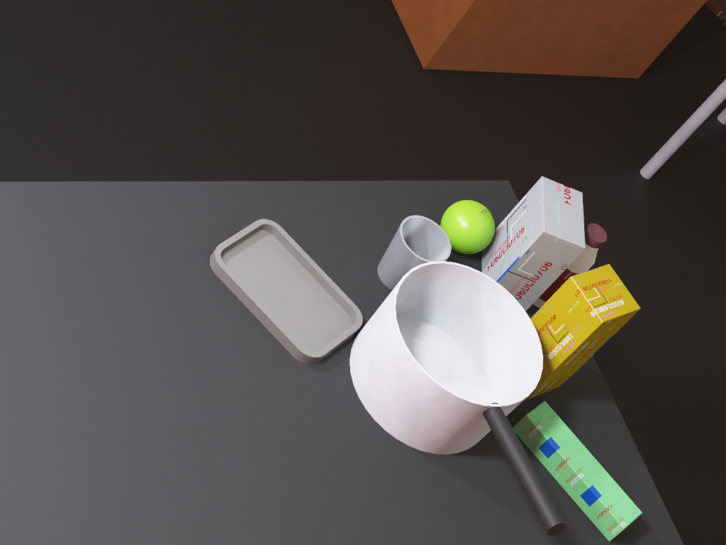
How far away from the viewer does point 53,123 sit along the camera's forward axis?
3.068 meters

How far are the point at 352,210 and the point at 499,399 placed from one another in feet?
1.024

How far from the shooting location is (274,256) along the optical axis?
6.832ft

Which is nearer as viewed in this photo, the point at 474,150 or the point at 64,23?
the point at 64,23

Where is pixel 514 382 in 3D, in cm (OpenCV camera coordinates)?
(18.2, 13.1, 207.2)

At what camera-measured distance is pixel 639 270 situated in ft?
11.836

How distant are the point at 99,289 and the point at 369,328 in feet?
1.044

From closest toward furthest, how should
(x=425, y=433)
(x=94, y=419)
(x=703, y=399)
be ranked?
1. (x=94, y=419)
2. (x=425, y=433)
3. (x=703, y=399)

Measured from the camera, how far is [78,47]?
320.9 centimetres

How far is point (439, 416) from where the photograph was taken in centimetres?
196.2

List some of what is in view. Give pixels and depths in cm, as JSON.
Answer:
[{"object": "pot", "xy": [461, 355], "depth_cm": 213.3}, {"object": "cup", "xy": [412, 248], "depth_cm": 216.4}]

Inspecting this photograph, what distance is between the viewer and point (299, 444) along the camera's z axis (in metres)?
1.936

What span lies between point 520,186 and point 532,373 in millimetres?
1583

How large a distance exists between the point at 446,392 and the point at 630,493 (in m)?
0.345

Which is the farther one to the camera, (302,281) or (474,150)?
(474,150)

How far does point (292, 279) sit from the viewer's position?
2.074 m

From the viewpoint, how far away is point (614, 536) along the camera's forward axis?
2065 mm

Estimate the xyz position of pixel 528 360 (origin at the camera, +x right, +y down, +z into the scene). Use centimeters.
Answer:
(19.7, 10.5, 205.6)
